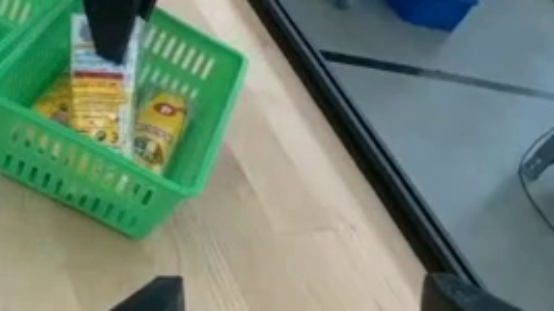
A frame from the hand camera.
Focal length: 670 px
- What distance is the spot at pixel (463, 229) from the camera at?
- ~222.7 centimetres
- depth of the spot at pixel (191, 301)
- ~34.6 centimetres
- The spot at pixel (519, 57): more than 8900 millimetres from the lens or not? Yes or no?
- No
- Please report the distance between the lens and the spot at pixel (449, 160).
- ~253.7 centimetres
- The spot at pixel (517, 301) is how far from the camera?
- ~207.3 centimetres
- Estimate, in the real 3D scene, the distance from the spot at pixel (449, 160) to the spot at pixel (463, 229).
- ~38.1 centimetres
